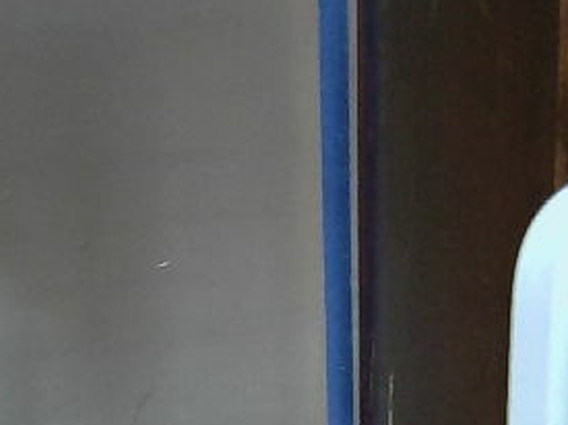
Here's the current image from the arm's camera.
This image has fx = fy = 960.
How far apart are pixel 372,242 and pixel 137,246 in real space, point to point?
Approximately 0.074 m
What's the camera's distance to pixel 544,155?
Approximately 0.213 m
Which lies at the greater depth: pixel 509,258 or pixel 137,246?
Pixel 137,246
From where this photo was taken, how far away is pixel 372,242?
Approximately 0.304 m
